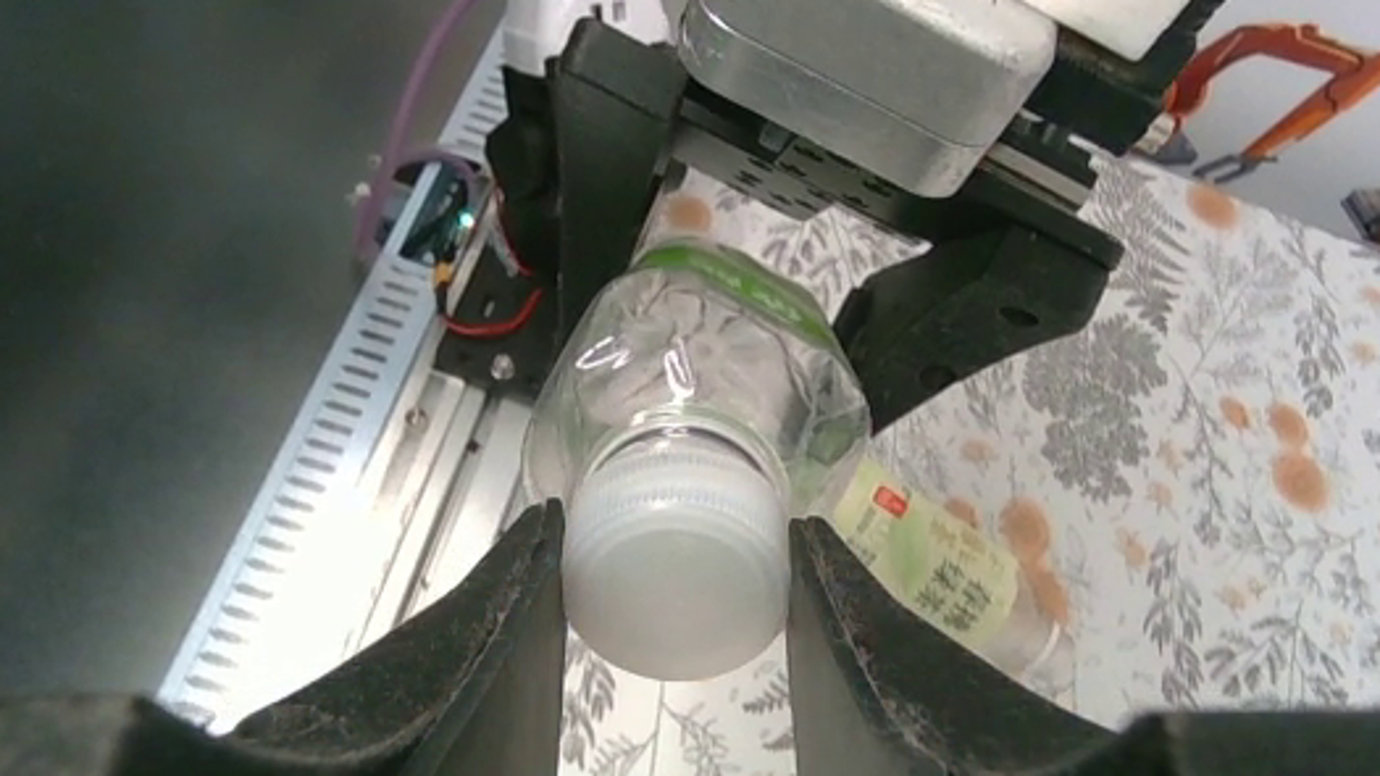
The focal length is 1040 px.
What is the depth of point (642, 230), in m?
0.211
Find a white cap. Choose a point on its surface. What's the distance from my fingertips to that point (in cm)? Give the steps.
Where the fingertips would meet: at (681, 537), depth ~ 14.9 cm
White cap: at (674, 566), depth ~ 13.9 cm
Ahead = object depth - fingertip depth = 13.9 - 14.9 = -1.0 cm
Right of the fingertips ~ -0.1 cm
Down from the fingertips ~ 0.3 cm
Straight-line distance = sqrt(ahead**2 + right**2 + down**2) = sqrt((-1.0)**2 + (-0.1)**2 + 0.3**2) = 1.0 cm
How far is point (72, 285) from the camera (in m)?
0.511
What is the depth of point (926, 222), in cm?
20.6
